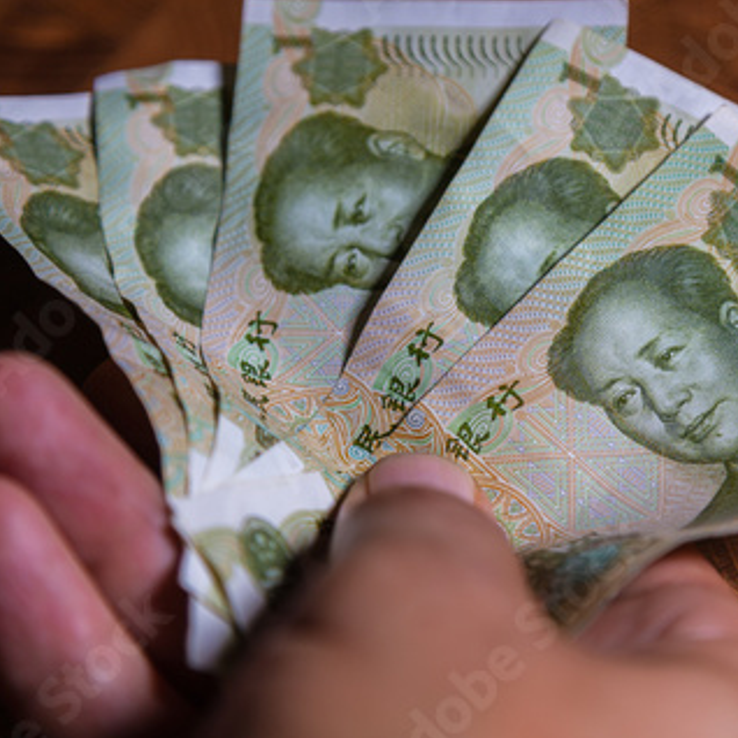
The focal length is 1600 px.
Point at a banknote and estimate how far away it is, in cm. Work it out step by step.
Pixel: (544, 212)
Endpoints: (312, 430), (706, 91)
Span in the image = sqrt((706 - 312)**2 + (430 - 91)**2) = 520 px
Physical span ~ 7.8 cm
Depth = focal length * physical span / span in the image = 1600 * 7.8 / 520 = 24.0 cm
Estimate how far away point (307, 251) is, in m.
0.246
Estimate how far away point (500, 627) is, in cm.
17.3
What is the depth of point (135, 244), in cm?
24.1
